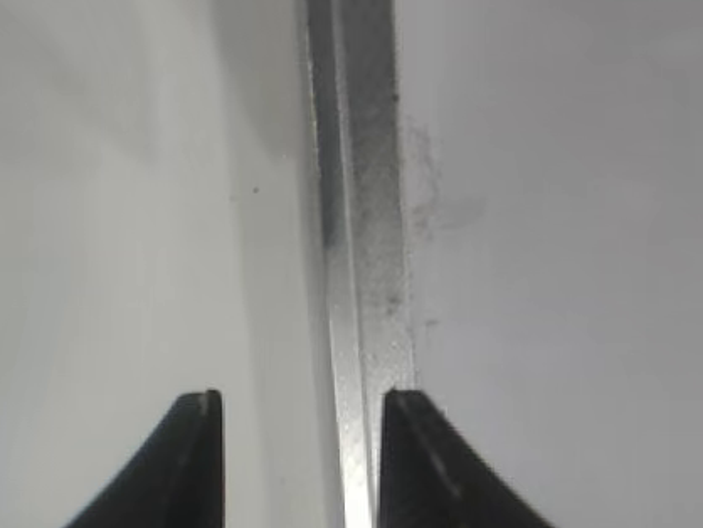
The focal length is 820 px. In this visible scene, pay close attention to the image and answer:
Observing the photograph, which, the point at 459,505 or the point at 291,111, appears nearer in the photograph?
the point at 459,505

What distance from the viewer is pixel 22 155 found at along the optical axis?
15.7 cm

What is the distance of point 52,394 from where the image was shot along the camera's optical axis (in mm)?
172

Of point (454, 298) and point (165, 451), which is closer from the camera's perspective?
point (165, 451)

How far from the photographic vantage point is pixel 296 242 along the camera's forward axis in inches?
6.74

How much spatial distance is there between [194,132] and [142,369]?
52 millimetres

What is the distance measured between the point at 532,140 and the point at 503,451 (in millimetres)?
69

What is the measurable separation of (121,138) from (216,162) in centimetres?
1.9

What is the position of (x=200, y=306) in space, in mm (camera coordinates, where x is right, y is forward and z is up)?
(-31, 170, -9)

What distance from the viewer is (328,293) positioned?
175 millimetres

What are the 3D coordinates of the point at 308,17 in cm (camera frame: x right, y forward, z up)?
(-0.8, 15.9, 4.8)

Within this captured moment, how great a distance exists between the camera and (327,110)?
16.4cm

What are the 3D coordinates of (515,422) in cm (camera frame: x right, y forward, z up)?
(3.6, 18.7, -3.5)

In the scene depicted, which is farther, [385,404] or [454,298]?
[454,298]

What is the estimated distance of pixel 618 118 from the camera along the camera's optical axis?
17.1 cm

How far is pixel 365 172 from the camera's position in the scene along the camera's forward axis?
168mm

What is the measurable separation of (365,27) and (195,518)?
10.2 centimetres

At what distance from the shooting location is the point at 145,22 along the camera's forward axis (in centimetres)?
15.1

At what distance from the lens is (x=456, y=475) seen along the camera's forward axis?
9.4cm

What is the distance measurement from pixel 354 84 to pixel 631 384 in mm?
89
